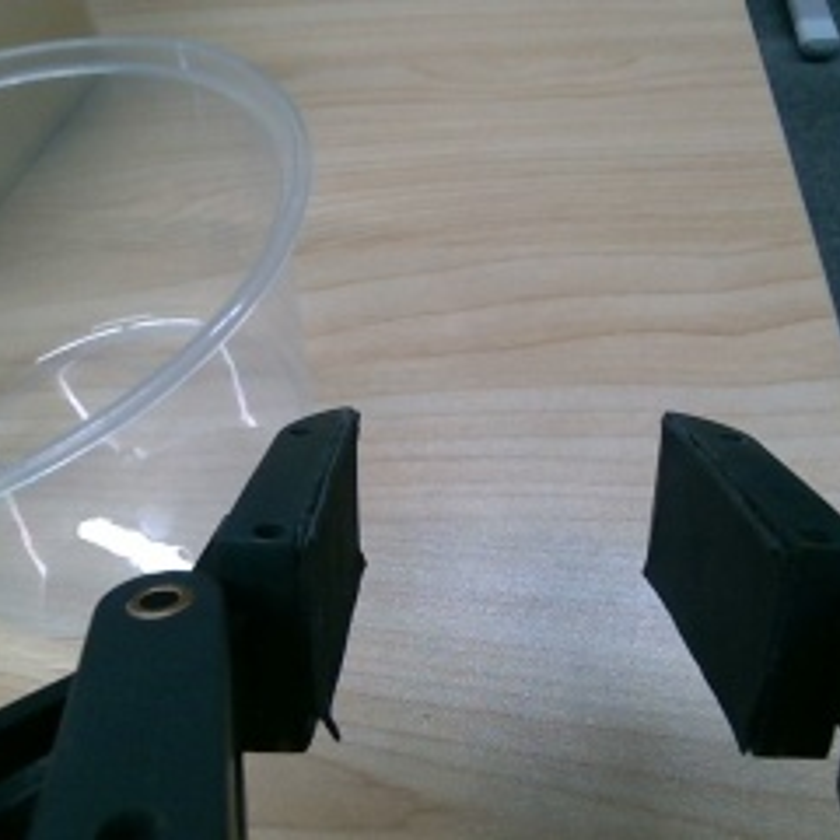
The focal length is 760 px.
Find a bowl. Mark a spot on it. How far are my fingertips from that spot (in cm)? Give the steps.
Where the fingertips would meet: pixel (503, 464), depth ≈ 11.2 cm
Bowl: pixel (8, 379), depth ≈ 19.5 cm
Forward = object depth - fingertip depth = 19.5 - 11.2 = 8.3 cm
Right of the fingertips ≈ -12.1 cm
Down from the fingertips ≈ -1.7 cm
Distance = sqrt(forward^2 + right^2 + down^2) = sqrt(8.3^2 + (-12.1)^2 + (-1.7)^2) = 14.8 cm
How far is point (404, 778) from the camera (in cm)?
13.0
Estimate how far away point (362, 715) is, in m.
0.137
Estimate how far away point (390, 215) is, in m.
0.220
